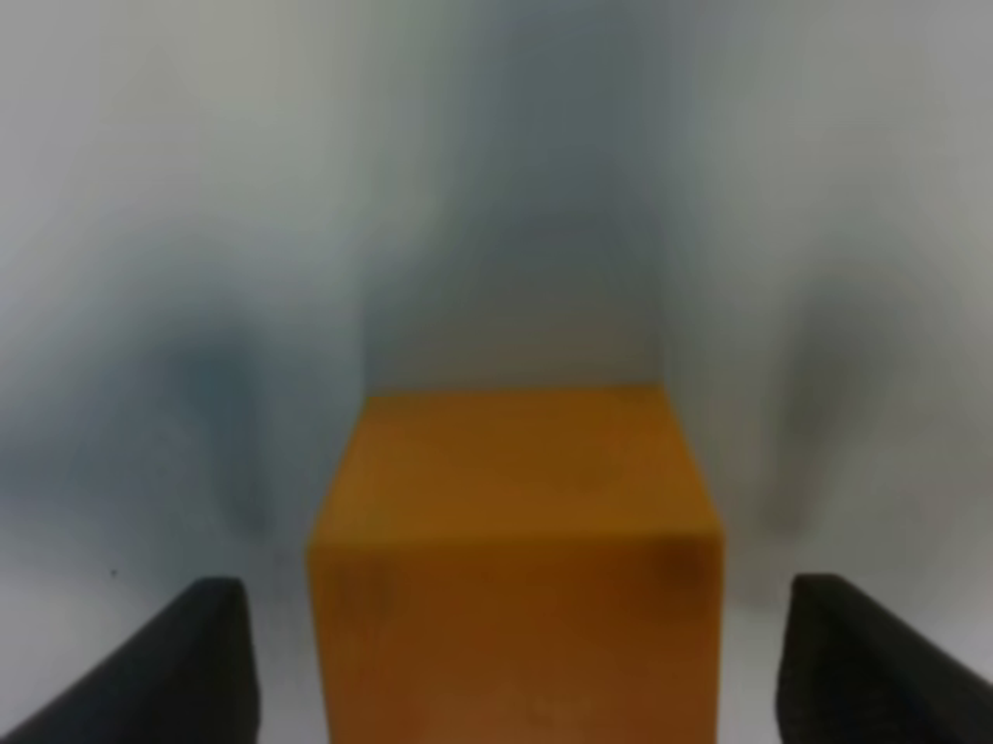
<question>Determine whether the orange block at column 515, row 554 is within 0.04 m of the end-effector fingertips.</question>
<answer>Yes.</answer>
